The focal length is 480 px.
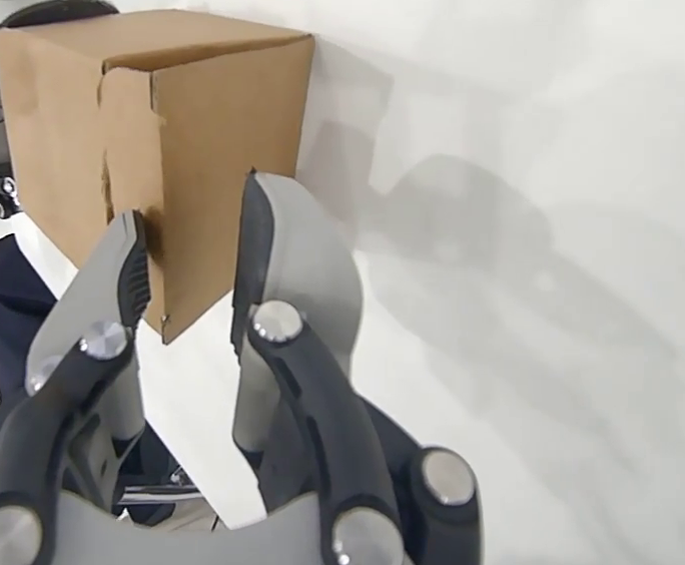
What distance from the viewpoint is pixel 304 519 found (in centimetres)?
6.8

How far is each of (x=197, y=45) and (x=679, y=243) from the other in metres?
0.123

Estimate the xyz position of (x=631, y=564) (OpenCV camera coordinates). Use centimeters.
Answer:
(7.6, 7.4, 15.1)

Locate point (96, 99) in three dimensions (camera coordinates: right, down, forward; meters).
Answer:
(-0.065, -0.049, 0.112)

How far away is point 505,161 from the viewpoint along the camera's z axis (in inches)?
5.30

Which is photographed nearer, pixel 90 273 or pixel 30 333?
pixel 90 273

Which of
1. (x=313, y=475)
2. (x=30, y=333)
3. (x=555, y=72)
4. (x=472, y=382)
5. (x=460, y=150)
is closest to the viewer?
(x=313, y=475)

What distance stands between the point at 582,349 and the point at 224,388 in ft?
0.655

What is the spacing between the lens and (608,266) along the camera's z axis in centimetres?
12.9

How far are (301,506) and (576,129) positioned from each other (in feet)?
0.340

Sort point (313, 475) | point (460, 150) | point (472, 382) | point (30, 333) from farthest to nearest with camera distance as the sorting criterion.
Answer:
point (30, 333) → point (472, 382) → point (460, 150) → point (313, 475)

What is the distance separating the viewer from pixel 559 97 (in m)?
0.121

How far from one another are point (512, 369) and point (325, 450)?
0.095 meters

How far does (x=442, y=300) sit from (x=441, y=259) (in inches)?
0.53

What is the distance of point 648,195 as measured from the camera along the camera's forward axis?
0.118 m

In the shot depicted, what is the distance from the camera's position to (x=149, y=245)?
12.5 centimetres

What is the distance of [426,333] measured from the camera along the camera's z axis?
0.172 m

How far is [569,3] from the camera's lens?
0.112m

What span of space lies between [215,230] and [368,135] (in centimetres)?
6.0

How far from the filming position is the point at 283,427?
0.085 m

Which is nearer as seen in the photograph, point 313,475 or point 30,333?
point 313,475

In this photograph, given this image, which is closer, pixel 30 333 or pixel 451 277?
pixel 451 277

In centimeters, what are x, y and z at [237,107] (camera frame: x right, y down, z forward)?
(-3.0, -5.0, 12.9)
